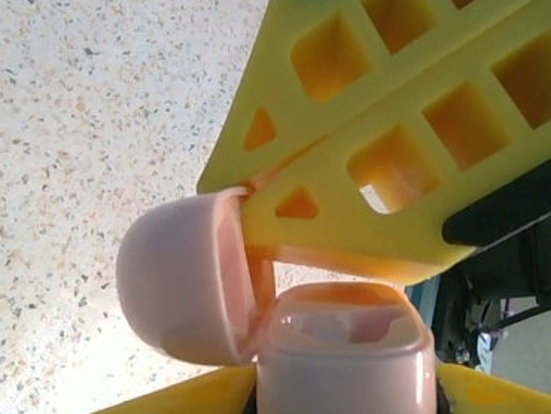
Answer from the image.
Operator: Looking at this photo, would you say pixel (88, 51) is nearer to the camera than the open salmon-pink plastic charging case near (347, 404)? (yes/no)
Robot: No
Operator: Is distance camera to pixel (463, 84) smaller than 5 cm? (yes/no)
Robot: No
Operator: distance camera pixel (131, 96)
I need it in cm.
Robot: Approx. 28.2 cm
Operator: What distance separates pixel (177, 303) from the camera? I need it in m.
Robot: Approx. 0.070 m
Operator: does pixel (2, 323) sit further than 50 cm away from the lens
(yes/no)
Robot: No
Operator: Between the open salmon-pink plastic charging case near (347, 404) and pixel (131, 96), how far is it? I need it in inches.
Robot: Approx. 9.5 in
